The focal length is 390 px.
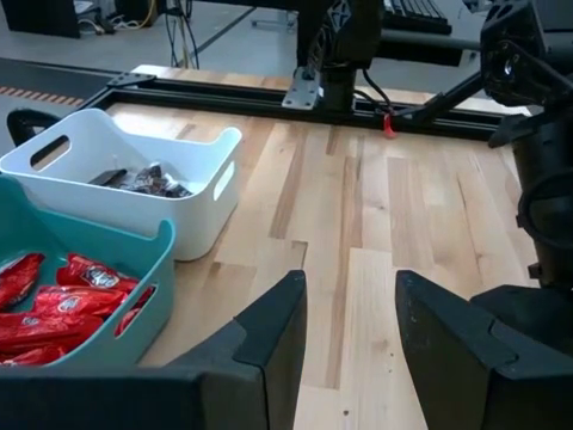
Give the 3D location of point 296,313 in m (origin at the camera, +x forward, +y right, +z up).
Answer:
(0.083, 0.002, -0.021)

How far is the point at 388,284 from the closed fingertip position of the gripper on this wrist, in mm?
267

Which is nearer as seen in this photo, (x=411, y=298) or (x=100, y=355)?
(x=411, y=298)

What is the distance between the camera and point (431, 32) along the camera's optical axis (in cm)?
83.3

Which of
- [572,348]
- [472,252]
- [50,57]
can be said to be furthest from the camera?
[50,57]

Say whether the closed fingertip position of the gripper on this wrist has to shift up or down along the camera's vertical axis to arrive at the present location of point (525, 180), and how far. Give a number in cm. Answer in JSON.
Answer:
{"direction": "up", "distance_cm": 4.4}

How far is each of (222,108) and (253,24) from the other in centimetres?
401.0

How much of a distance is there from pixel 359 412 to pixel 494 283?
0.191 meters

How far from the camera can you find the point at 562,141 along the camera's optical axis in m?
0.234

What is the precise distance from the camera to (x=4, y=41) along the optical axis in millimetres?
3575

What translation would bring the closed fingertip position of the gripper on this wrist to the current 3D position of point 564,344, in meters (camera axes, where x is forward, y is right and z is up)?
(0.117, 0.154, -0.061)

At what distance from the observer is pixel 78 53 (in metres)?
3.393

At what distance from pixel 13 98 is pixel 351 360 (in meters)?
3.130

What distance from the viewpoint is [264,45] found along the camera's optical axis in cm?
360.9

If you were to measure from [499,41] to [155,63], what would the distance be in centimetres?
339.5

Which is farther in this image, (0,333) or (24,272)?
(24,272)

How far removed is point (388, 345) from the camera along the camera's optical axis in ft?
1.014

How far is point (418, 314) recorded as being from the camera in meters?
0.085

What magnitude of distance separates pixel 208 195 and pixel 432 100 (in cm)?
40.7

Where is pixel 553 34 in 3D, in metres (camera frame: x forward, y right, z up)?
(0.243, 0.178, 0.121)

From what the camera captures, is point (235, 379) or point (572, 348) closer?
point (235, 379)

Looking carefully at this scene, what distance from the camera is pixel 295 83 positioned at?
0.681 metres

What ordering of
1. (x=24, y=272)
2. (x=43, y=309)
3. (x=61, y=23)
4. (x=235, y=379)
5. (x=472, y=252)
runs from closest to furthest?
(x=235, y=379) → (x=43, y=309) → (x=24, y=272) → (x=472, y=252) → (x=61, y=23)

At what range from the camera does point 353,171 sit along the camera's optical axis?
51.0 cm

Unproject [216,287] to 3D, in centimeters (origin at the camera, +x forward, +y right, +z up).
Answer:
(35.7, -6.2, -6.6)

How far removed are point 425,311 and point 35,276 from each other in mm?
362

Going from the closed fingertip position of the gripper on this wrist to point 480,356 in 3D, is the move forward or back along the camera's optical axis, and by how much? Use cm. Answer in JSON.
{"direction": "back", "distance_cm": 4.9}
